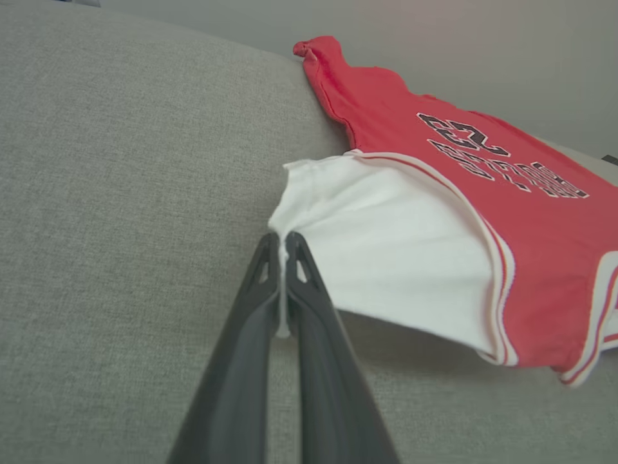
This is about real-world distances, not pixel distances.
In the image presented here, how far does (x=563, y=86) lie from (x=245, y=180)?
2.341ft

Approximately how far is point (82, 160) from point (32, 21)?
197 mm

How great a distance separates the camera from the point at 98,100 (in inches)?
8.52

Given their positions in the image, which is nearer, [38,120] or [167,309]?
[167,309]

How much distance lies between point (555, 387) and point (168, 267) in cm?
27.3

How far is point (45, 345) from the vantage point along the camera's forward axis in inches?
5.32

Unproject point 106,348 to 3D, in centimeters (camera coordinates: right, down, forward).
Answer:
(-10.0, 5.8, 14.5)

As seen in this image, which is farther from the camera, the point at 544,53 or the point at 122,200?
the point at 544,53

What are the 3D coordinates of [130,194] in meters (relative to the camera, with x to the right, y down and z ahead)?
(-0.113, -0.024, 0.186)

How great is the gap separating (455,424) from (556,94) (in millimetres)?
711

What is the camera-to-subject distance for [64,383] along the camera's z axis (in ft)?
0.43

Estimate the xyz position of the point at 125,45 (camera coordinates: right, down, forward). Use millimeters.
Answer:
(-170, -174, 265)

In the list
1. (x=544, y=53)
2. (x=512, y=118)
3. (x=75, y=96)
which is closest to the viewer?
(x=75, y=96)

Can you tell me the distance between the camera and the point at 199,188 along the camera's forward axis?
0.21 m

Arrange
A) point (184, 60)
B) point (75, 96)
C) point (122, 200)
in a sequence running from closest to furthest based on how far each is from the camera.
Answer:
point (122, 200)
point (75, 96)
point (184, 60)

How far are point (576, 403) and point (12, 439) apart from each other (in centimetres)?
33.6

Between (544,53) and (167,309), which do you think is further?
(544,53)

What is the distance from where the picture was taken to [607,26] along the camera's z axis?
53.8cm

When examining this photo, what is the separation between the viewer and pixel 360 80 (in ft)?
1.22

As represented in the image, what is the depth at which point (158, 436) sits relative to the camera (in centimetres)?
13.9

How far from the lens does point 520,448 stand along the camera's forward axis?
0.673 ft

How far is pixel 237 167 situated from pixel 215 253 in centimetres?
7.3

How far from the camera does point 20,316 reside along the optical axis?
0.14 metres
